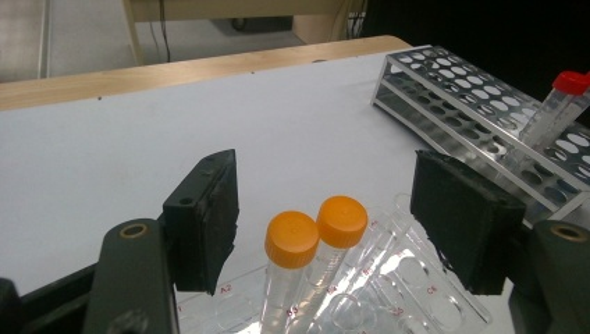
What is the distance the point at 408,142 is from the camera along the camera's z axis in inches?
14.61

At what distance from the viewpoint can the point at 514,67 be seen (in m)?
0.98

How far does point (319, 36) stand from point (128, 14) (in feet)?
3.73

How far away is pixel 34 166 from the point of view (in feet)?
0.90

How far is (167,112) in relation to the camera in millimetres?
355

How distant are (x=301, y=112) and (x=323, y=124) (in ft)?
0.11

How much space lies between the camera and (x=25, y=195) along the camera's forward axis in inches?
9.85

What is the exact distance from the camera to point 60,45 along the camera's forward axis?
1.81 metres

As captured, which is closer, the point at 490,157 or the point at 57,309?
the point at 57,309

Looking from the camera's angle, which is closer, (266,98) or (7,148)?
(7,148)

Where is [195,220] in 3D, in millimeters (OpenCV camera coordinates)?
(-23, 12, 70)

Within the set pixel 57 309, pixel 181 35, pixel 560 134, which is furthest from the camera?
pixel 181 35

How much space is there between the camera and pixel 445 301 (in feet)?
0.76

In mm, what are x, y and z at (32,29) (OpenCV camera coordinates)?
(-1654, -866, 1895)

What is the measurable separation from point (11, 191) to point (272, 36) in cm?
222.3

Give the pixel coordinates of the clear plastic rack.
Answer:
(390,292)

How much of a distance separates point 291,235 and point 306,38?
2.26m

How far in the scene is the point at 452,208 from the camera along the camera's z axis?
85mm
